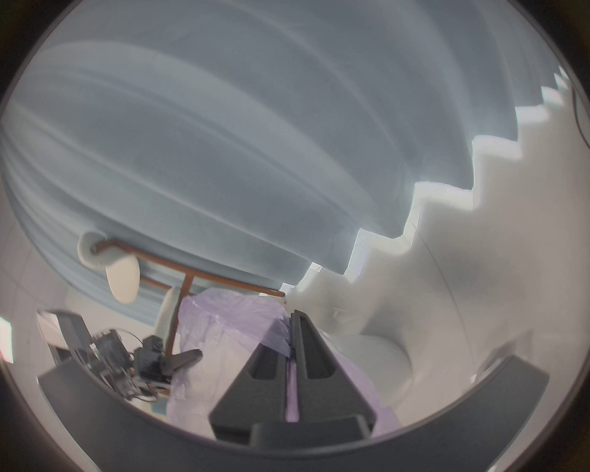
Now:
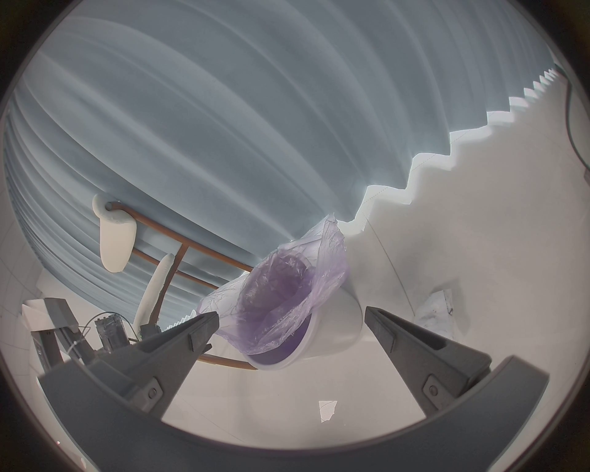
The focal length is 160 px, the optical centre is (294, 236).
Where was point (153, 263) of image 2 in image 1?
[164, 289]
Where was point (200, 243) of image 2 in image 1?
[206, 271]
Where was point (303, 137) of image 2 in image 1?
[320, 118]
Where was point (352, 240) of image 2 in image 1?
[398, 262]
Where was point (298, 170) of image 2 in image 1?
[317, 175]
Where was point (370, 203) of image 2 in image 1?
[419, 209]
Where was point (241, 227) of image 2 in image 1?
[249, 252]
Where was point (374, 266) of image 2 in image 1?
[430, 306]
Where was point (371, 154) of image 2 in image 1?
[427, 140]
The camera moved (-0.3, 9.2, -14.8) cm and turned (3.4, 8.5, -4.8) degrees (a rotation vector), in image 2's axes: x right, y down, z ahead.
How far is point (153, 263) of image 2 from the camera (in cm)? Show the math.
Same point in image 1: (164, 289)
Lens distortion: too large to triangulate
Depth ≈ 63.7 cm
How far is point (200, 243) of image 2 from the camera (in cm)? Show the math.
Same point in image 1: (206, 271)
Lens distortion: too large to triangulate
Depth ≈ 60.2 cm
